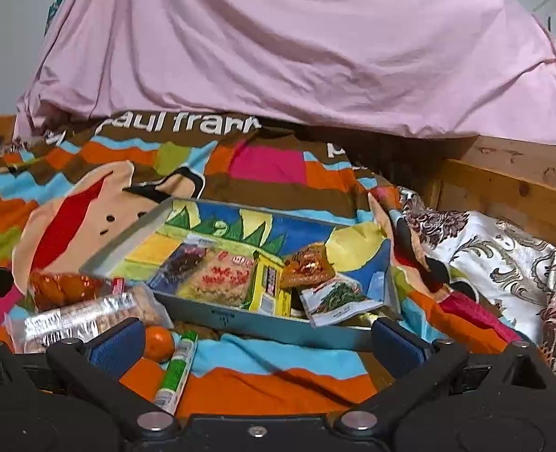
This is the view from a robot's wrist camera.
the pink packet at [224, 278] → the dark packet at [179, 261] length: 6.5 centimeters.
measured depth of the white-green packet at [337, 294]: 32.3 centimeters.
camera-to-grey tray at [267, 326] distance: 31.4 centimeters.
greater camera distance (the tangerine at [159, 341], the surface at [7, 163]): The surface at [7, 163].
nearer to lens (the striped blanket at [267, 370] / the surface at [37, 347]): The surface at [37, 347].
